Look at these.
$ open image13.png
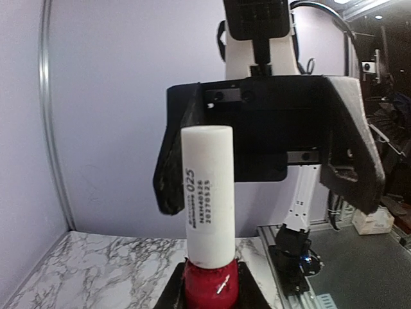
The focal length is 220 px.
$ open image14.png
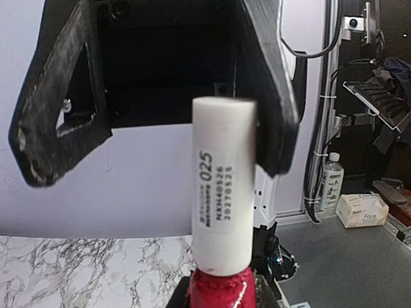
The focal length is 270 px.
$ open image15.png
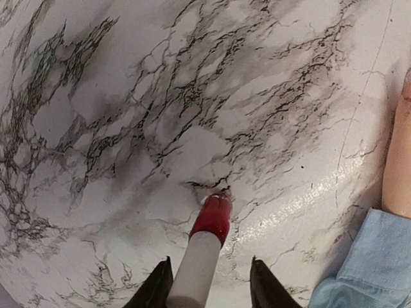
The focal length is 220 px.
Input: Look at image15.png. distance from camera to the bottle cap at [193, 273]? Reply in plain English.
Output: Its depth is about 0.077 meters.
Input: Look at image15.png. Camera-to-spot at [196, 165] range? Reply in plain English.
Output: Close to 0.145 meters.
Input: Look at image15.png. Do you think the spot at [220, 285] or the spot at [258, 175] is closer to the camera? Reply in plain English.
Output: Going with the spot at [258, 175].
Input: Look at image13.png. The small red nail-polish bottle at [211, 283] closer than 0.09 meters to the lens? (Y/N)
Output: Y
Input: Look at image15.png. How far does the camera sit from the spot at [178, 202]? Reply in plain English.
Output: About 0.152 meters.
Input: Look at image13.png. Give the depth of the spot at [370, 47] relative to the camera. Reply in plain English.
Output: Roughly 0.509 meters.
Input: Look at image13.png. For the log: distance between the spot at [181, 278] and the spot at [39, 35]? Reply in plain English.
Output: It comes to 0.860 meters.
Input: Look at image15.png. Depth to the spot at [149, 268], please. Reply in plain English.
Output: 0.171 meters, roughly.
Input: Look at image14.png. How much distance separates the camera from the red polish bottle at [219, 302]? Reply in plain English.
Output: That's 0.064 meters.
